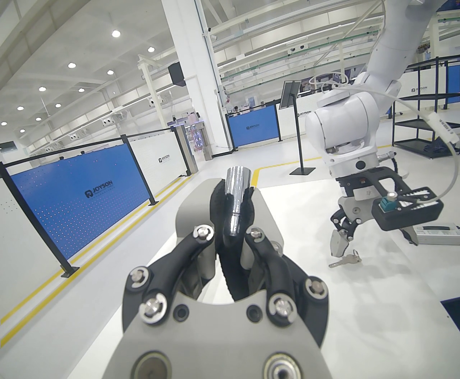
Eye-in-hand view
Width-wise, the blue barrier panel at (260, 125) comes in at 87.2 cm.
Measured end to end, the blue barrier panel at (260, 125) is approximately 134.3 cm.
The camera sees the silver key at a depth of 33.5 cm.
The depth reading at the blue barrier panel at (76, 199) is 186.3 cm.
